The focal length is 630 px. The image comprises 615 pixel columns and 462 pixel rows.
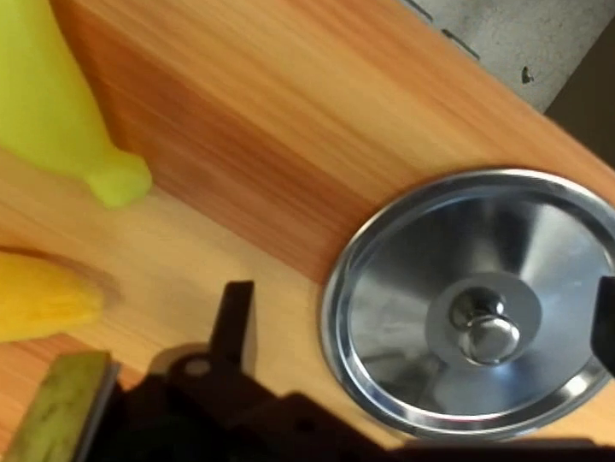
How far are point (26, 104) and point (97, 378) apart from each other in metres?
0.07

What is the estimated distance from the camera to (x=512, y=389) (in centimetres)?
21.0

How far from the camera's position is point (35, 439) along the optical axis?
9.3 centimetres

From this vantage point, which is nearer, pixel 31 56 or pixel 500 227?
pixel 31 56

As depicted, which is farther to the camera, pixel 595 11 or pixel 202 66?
pixel 595 11

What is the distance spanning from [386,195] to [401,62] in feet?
0.12

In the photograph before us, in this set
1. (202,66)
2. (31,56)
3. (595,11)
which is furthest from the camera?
(595,11)

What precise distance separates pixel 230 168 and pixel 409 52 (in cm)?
5.9

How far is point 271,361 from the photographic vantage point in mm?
208

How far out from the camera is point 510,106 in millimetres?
171

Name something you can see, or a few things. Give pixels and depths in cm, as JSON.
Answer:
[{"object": "knob", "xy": [490, 340], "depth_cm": 19.8}]

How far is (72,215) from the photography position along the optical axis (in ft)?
0.61

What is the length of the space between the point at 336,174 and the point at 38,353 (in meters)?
0.12

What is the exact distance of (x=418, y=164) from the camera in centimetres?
17.8

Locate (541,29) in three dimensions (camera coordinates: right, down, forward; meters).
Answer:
(0.276, -0.237, 0.730)

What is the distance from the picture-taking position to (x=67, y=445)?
0.09 meters

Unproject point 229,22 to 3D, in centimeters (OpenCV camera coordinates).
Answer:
(-2.0, -5.4, 16.3)

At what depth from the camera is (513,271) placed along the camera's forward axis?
0.19 m
